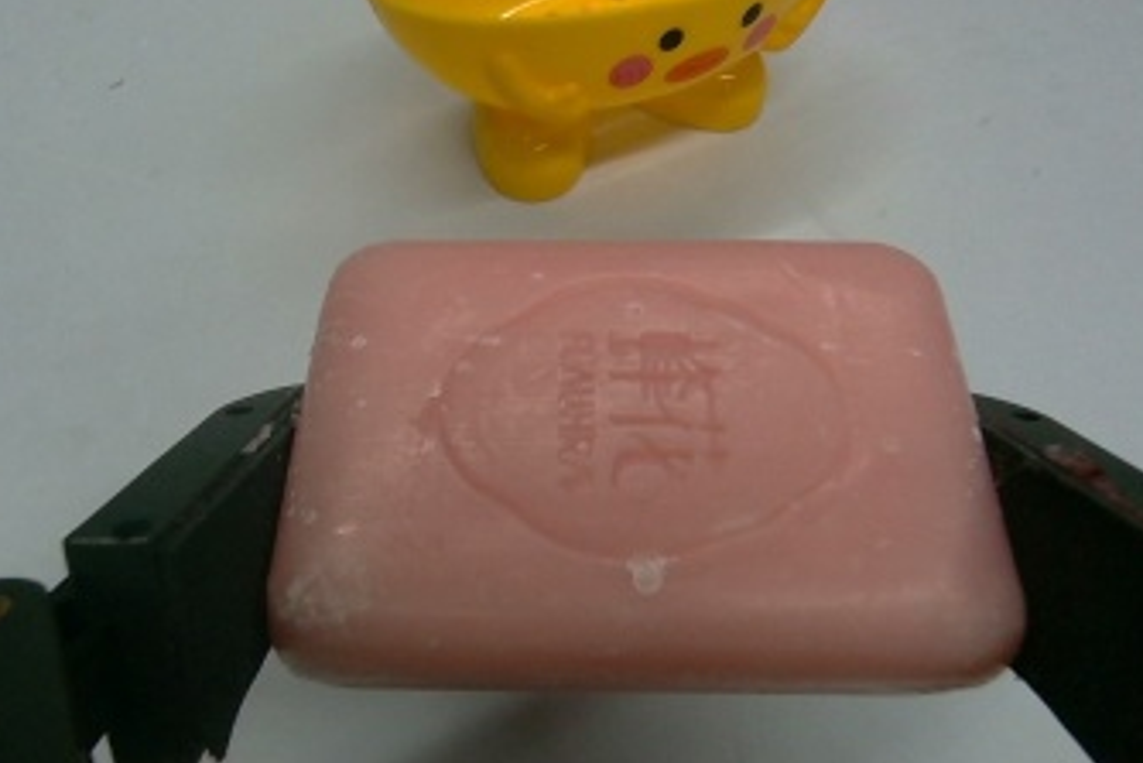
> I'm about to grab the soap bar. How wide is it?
My estimate is 50 millimeters.
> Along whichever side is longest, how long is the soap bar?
around 73 millimeters
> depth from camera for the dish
Approximately 157 millimeters.
